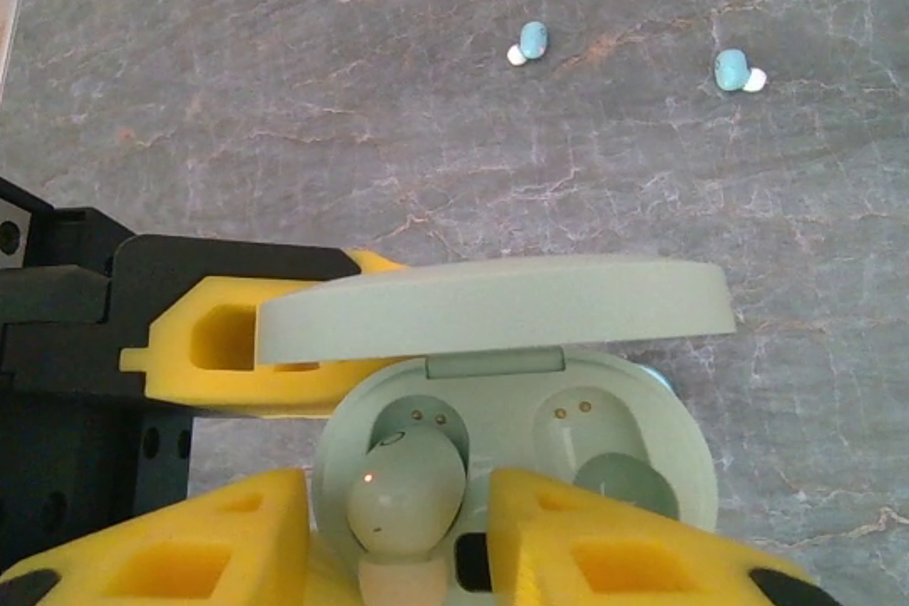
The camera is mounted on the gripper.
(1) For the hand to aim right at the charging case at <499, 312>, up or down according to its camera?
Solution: up
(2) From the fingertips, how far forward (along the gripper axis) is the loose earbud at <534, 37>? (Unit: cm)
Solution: 33.4 cm
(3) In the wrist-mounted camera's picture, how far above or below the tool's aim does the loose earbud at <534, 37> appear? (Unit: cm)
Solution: 1.8 cm up
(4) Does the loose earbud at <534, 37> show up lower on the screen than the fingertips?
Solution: no
